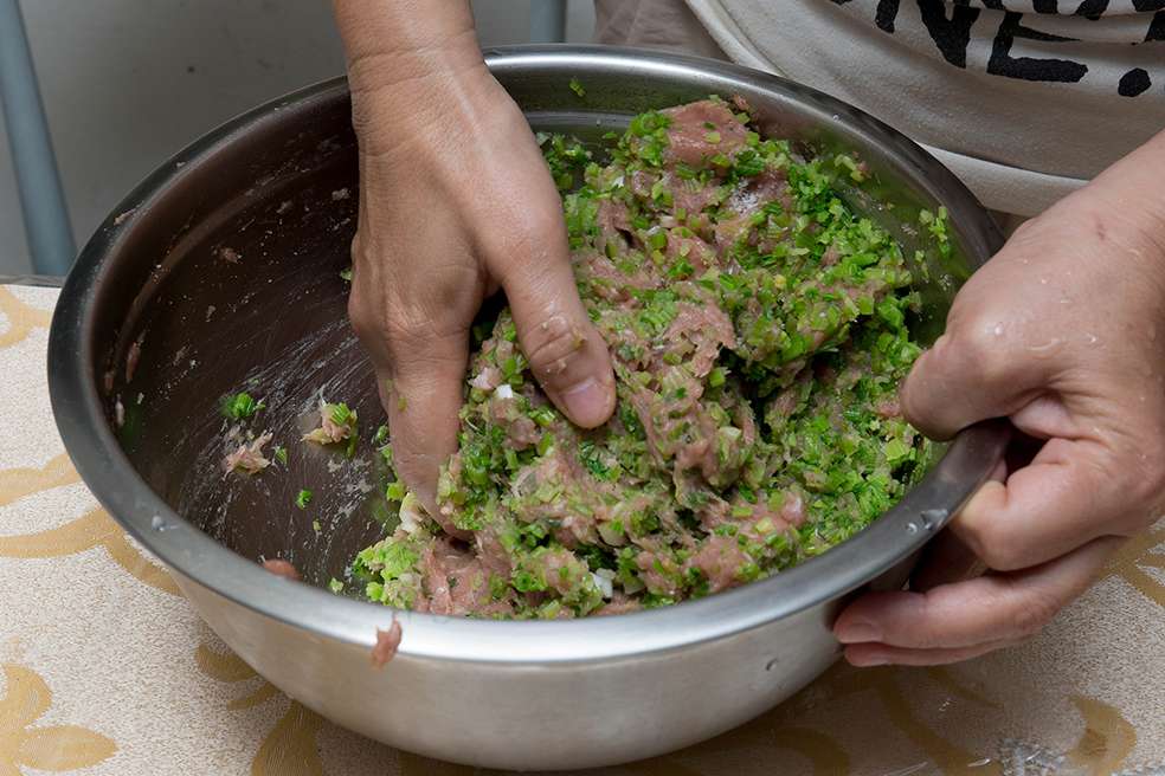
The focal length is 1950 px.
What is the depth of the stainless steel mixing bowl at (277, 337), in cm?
65.3
